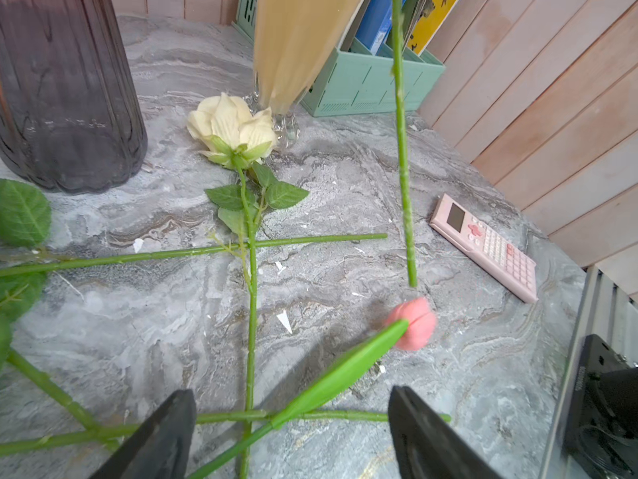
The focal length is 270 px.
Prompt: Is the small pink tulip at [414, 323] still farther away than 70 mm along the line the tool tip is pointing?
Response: Yes.

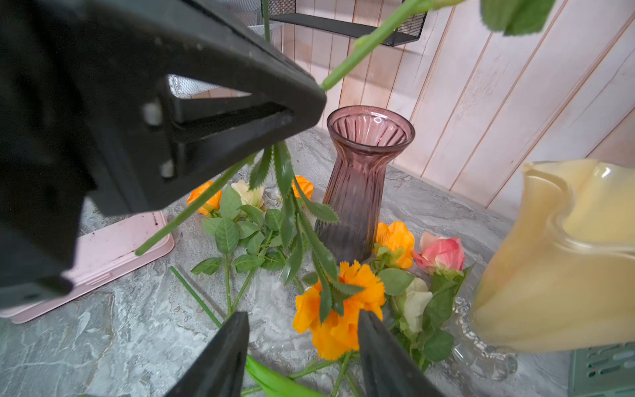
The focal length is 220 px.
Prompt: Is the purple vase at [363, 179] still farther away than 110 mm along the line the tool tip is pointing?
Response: Yes.

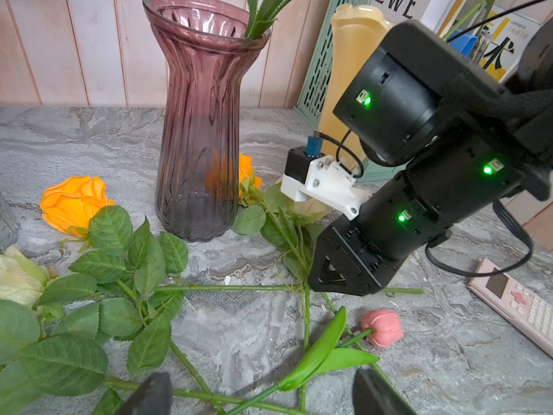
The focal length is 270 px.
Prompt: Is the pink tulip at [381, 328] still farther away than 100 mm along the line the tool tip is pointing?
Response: Yes.

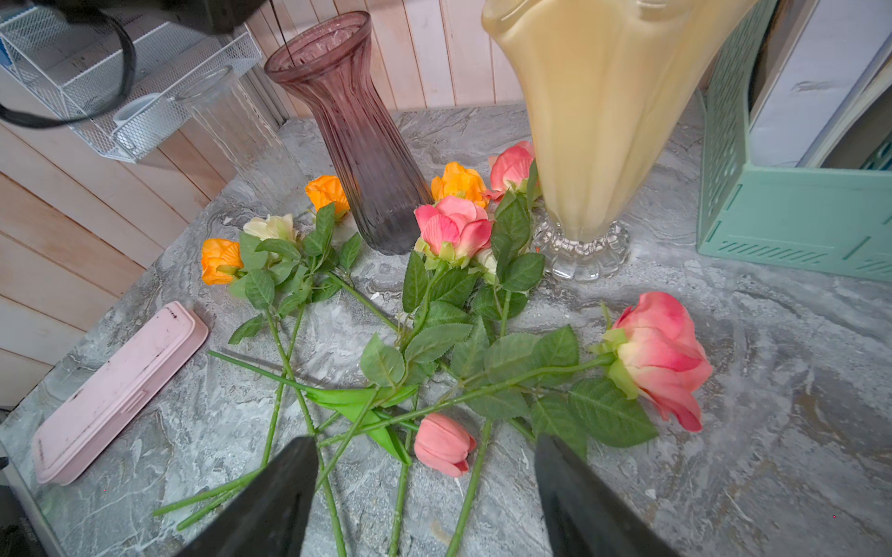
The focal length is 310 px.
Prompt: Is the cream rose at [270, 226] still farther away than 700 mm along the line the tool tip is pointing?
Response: No.

